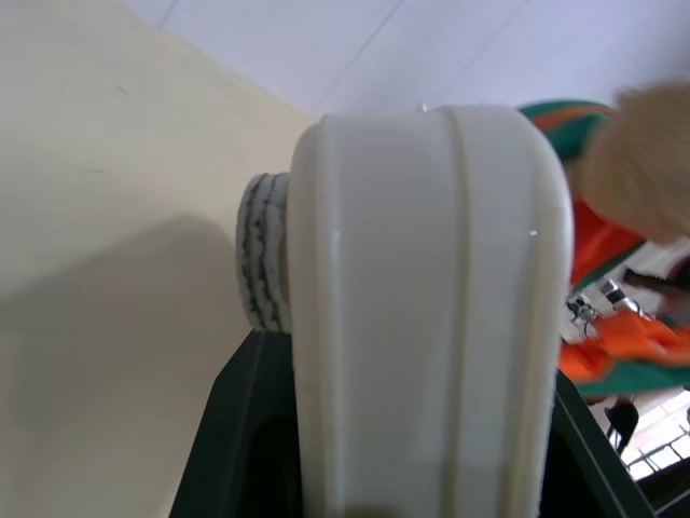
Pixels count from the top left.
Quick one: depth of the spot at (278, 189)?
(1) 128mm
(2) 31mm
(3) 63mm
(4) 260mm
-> (3) 63mm
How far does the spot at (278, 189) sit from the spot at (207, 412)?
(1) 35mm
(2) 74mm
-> (1) 35mm
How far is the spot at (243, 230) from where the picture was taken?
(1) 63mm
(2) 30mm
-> (1) 63mm
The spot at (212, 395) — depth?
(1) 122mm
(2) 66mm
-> (2) 66mm
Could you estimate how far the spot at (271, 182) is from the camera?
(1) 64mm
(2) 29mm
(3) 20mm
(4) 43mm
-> (1) 64mm
